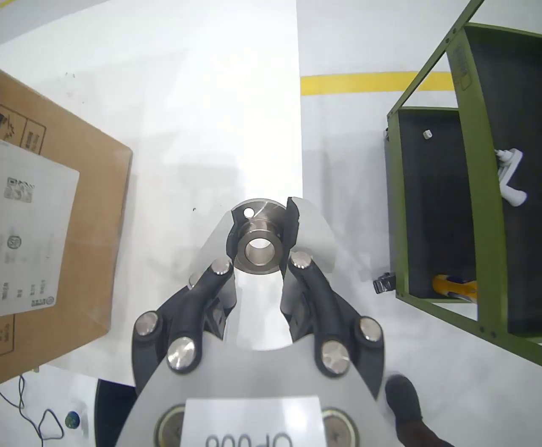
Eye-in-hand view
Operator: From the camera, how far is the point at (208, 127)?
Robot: It's 25.5 cm away.
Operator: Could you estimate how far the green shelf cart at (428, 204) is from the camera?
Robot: Somewhere near 66.4 cm.
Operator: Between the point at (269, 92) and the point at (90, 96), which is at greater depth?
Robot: The point at (90, 96) is deeper.
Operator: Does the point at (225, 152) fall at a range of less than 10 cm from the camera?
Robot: no
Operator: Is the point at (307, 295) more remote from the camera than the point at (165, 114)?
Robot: no
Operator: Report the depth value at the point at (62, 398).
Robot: That's 50.3 cm.
